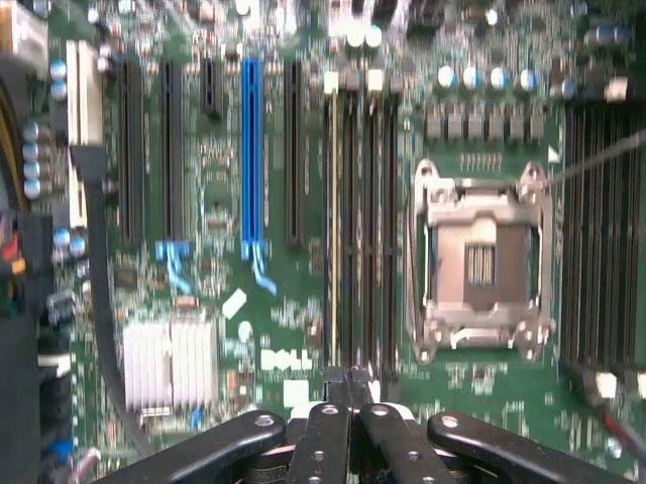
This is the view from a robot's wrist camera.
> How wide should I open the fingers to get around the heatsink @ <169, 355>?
0.046 meters
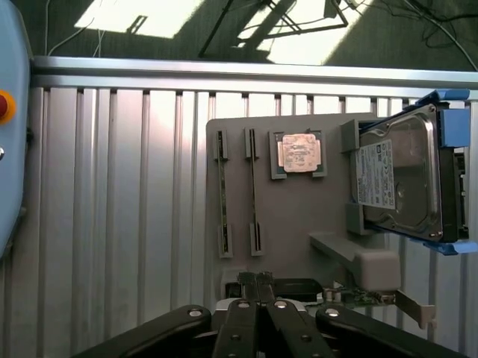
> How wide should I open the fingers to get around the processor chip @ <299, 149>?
0.048 meters
